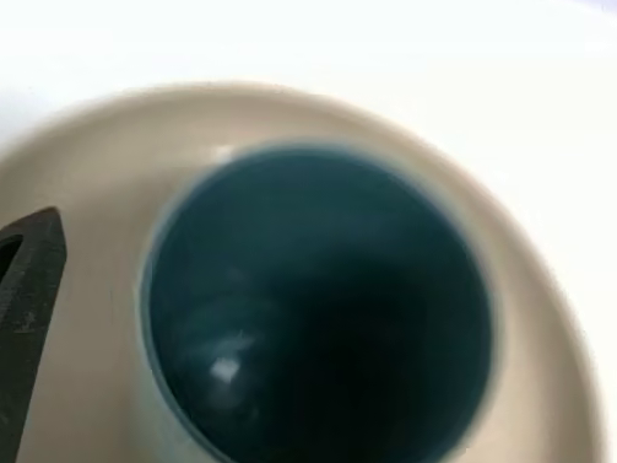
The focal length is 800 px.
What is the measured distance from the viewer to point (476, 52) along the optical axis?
36.8 cm

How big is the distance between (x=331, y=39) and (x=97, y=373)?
17.8cm

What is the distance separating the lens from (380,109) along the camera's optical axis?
0.338m

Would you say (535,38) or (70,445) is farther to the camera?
(535,38)

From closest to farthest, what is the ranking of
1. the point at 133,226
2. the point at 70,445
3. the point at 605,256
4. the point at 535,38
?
1. the point at 70,445
2. the point at 133,226
3. the point at 605,256
4. the point at 535,38

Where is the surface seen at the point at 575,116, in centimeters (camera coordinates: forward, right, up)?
(36.7, 12.0, 5.1)

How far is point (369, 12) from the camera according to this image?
362 mm

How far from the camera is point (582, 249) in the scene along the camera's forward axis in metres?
0.333

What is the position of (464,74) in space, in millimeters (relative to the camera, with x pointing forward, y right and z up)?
(360, 69, 69)

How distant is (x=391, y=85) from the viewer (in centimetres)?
34.6

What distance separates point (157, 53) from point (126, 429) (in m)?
0.153

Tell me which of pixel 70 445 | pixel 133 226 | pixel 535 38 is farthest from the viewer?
pixel 535 38

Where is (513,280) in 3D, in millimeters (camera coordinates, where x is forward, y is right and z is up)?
(285, 72, -18)

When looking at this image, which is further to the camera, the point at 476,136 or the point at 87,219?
the point at 476,136

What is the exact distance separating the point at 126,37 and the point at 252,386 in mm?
159

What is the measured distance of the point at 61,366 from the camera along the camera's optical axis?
249 millimetres

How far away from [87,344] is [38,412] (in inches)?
1.03

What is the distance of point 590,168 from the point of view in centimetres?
35.6

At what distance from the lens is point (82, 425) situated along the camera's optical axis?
0.244 meters

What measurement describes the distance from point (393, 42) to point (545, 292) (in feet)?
0.454

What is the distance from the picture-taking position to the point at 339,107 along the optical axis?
11.72 inches

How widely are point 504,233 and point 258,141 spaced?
0.094 meters
